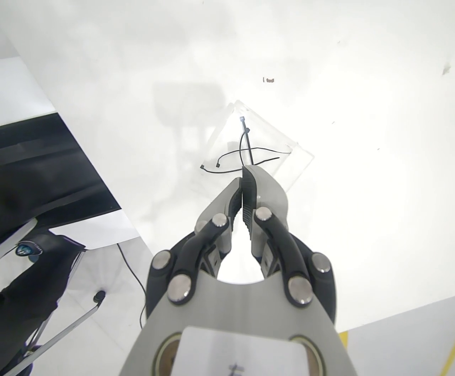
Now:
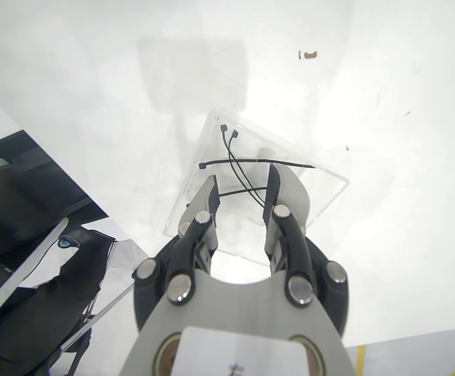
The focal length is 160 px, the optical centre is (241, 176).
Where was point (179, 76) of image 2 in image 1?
[183, 83]
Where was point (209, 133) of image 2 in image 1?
[200, 125]
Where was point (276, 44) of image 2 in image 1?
[249, 71]
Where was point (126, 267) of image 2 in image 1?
[88, 288]
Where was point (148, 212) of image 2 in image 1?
[142, 188]
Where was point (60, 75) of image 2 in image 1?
[95, 72]
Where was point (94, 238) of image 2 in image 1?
[60, 245]
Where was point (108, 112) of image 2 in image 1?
[126, 102]
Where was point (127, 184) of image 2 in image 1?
[129, 161]
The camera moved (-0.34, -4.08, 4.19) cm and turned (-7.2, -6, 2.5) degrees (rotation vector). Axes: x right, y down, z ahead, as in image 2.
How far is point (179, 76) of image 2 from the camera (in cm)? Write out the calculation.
In image 1: (183, 83)
Lens distortion: small
With the camera's turn undone = (183, 83) rotated by (7.2, 6, -2.5) degrees = (193, 60)
Shift in y = 60 − 76 = -16 px
Pixels from centre = 60 − 176 = -116 px
Depth = (focal length × move down − pixels from centre × move ahead) / shift = (160 × (-4.08) − (-116) × 4.19) / (-16) = (-652.8 − (-486.04)) / (-16) = -166.76 / (-16) = 10.4 cm
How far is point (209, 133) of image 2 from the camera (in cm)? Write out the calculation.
In image 1: (200, 125)
Lens distortion: small
With the camera's turn undone = (200, 125) rotated by (7.2, 6, -2.5) degrees = (213, 105)
Shift in y = 105 − 133 = -28 px
Pixels from centre = 105 − 176 = -71 px
Depth = (focal length × move down − pixels from centre × move ahead) / shift = (160 × (-4.08) − (-71) × 4.19) / (-28) = (-652.8 − (-297.49)) / (-28) = -355.31 / (-28) = 12.7 cm
